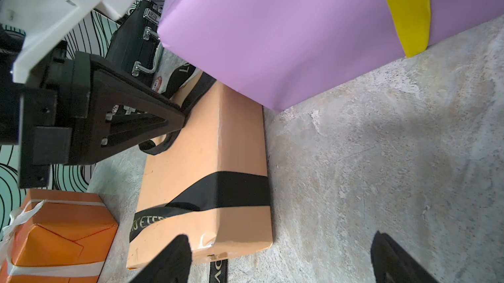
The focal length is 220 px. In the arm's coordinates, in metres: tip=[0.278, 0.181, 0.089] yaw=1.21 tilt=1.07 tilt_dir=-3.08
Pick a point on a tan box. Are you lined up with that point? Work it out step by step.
Tan box: at (204, 193)
Where the gripper would land if lowered straight down: (349, 244)
Offset right in the image ~ -0.091 m
Offset up in the image ~ 0.032 m
Image right, in the arm's axes = (cos(yaw), sin(yaw)) = (cos(1.21), sin(1.21)) = (0.353, 0.936)
Image up, in the arm's axes = (-sin(yaw), cos(yaw)) = (-0.936, 0.353)
Move = offset right * image right + offset up * image up = -0.091 * (0.353, 0.936) + 0.032 * (-0.936, 0.353) = (-0.062, -0.074) m
New position = tip + move = (0.278, 0.181) + (-0.062, -0.074) = (0.216, 0.107) m
Distance to move = sqrt((-0.062)**2 + (-0.074)**2) = 0.097 m
Lined up (within 0.02 m)? 0.097 >= 0.02, so no
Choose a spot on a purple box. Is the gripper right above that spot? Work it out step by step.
Purple box: at (277, 16)
Where the gripper would land if lowered straight down: (349, 244)
Offset right in the image ~ 0.008 m (measured in the arm's xy plane; from this camera angle, the point appears left of the landing spot)
Offset up in the image ~ 0.115 m
Image right, in the arm's axes = (cos(yaw), sin(yaw)) = (cos(1.21), sin(1.21)) = (0.353, 0.936)
Image up, in the arm's axes = (-sin(yaw), cos(yaw)) = (-0.936, 0.353)
Move = offset right * image right + offset up * image up = 0.008 * (0.353, 0.936) + 0.115 * (-0.936, 0.353) = (-0.105, 0.048) m
New position = tip + move = (0.278, 0.181) + (-0.105, 0.048) = (0.173, 0.229) m
Distance to move = sqrt((-0.105)**2 + 0.048**2) = 0.115 m
Lined up (within 0.02 m)? 0.115 >= 0.02, so no
